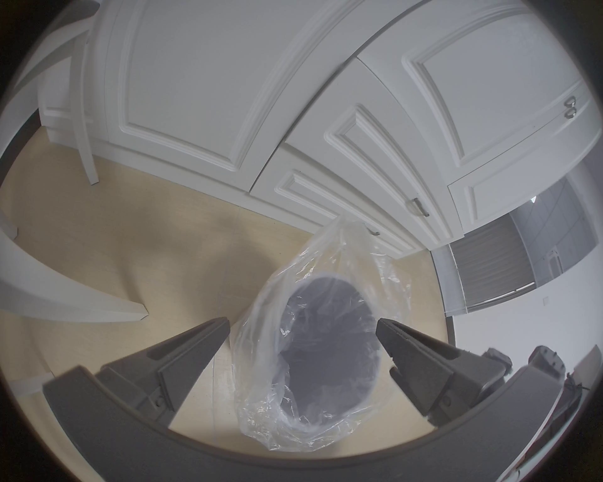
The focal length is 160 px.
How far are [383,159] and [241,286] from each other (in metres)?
0.43

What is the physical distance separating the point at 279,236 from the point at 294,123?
33.6 cm

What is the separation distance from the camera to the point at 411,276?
42.87 inches

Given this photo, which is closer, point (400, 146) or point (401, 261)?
point (400, 146)

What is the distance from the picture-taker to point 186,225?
35.6 cm

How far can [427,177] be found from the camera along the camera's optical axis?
306 millimetres

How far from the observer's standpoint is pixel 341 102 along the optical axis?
0.20 metres

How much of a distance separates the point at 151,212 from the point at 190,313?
262 mm

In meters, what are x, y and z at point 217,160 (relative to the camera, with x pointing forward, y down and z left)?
(0.311, -0.177, 0.183)

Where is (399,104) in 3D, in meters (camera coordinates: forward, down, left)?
(0.189, -0.222, -0.160)

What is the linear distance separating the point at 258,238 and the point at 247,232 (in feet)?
0.12

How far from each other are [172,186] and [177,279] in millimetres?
252

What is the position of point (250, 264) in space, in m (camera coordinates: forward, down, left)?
(0.424, 0.062, 0.136)

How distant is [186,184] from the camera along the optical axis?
1.232ft

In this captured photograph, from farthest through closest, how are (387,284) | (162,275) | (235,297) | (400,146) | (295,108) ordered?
(387,284), (235,297), (162,275), (400,146), (295,108)

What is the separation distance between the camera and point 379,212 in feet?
1.49

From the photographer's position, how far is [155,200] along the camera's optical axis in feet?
1.06

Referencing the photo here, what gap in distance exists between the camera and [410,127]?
217 millimetres

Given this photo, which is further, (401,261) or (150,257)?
(401,261)

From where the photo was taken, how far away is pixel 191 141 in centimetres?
25.9

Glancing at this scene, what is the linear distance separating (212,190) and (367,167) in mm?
395

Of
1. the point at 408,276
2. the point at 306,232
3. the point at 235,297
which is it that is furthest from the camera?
the point at 408,276
